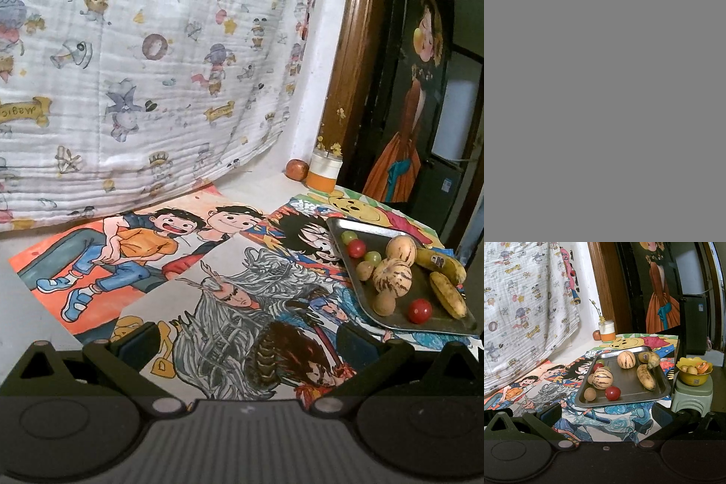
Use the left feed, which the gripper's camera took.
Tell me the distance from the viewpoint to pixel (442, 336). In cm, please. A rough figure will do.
25 centimetres or so.
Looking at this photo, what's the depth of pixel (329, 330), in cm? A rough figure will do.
About 24 centimetres from the camera.
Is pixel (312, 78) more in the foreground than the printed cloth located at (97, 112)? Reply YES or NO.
NO
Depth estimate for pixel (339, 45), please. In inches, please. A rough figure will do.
Around 24 inches.
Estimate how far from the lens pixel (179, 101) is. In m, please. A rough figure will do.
Pixel (179, 101) sits about 0.33 metres away.
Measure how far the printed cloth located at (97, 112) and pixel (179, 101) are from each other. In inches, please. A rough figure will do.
~5 inches
